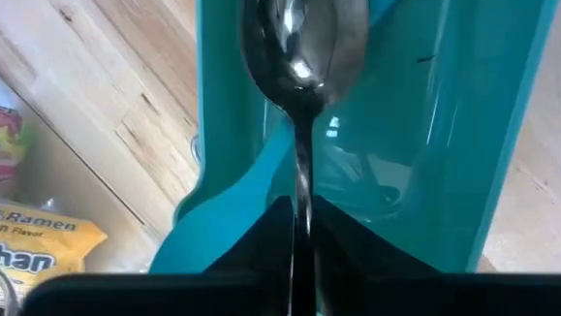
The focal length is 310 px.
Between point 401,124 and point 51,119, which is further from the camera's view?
point 51,119

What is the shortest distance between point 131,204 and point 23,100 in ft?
0.379

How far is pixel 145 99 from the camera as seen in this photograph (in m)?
0.185

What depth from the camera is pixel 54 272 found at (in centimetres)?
19.2

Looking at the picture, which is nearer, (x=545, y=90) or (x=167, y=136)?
(x=545, y=90)

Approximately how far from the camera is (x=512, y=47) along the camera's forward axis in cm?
11.5

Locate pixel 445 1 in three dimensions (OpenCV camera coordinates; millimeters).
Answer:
(62, -59, 118)

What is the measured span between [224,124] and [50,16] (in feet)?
0.472

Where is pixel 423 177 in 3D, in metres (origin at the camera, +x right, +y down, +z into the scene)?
(0.063, 0.009, 0.140)

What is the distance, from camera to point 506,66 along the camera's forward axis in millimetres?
117

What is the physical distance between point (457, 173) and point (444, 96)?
0.109 feet

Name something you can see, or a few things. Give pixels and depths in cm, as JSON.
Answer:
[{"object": "spoon", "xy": [302, 36], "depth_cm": 9.4}]

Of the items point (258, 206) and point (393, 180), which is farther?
point (393, 180)

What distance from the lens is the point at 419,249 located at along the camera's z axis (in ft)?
0.480

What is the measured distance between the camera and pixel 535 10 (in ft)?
0.359

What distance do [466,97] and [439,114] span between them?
1.2 centimetres

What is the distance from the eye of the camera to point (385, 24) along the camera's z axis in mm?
126

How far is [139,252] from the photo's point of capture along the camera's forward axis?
0.747ft
